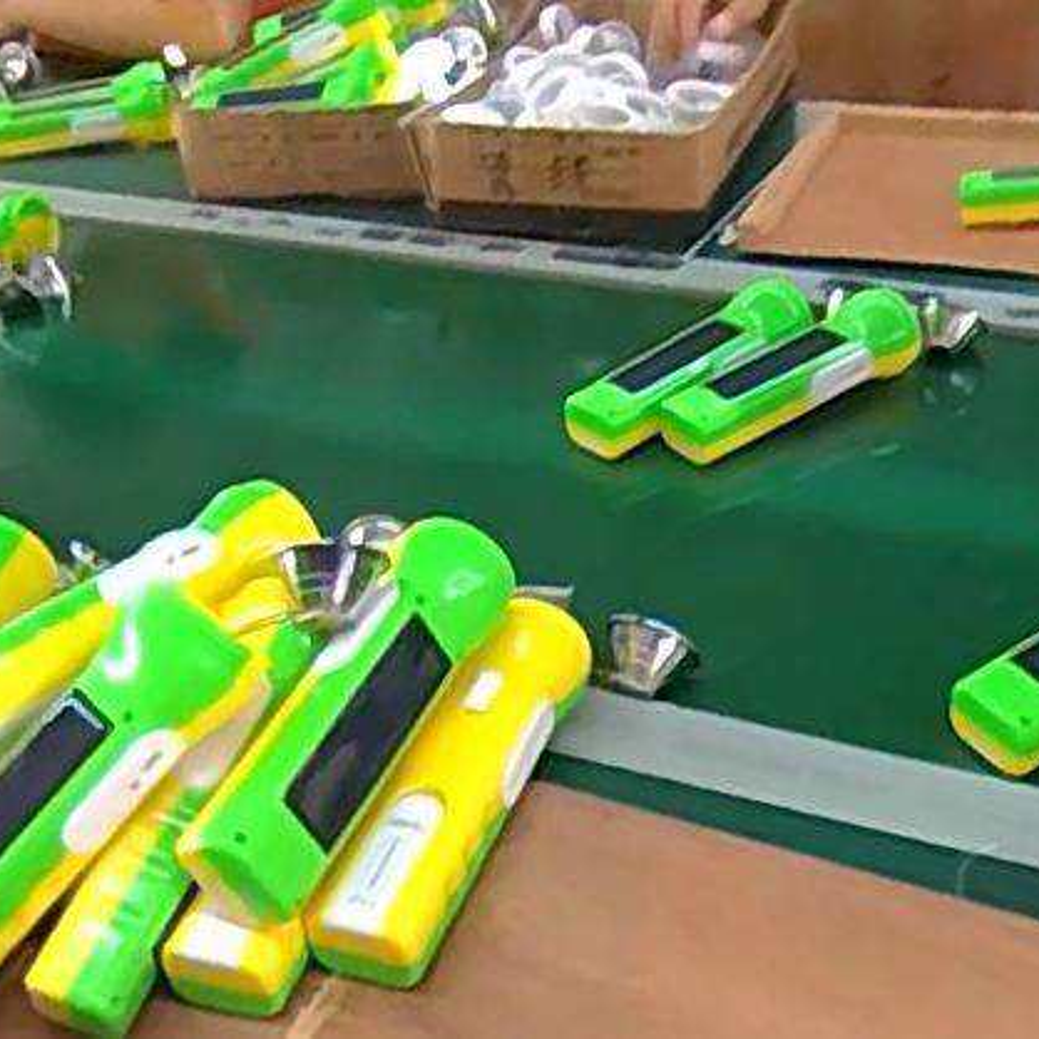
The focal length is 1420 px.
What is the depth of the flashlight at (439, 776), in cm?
53.3
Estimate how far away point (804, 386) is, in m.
0.790
